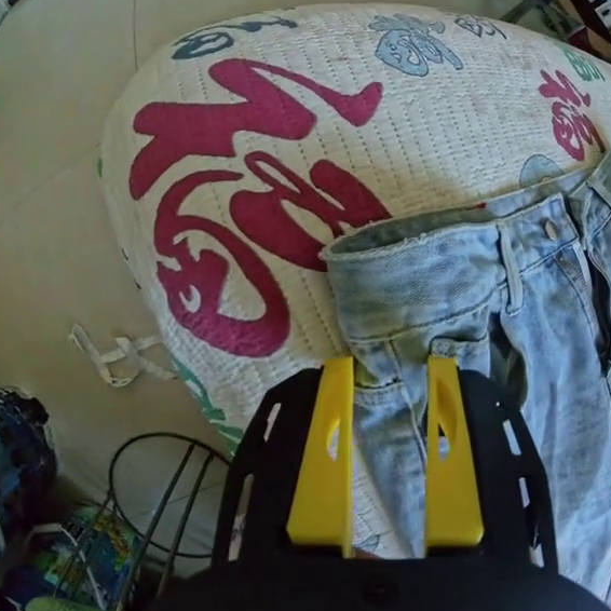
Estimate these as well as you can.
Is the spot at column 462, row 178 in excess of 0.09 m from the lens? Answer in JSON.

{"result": true}

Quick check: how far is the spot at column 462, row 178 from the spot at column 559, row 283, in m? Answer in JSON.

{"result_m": 0.124}

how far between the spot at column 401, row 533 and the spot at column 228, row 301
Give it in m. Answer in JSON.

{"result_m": 0.211}

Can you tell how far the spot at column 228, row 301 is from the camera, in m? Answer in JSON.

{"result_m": 0.184}

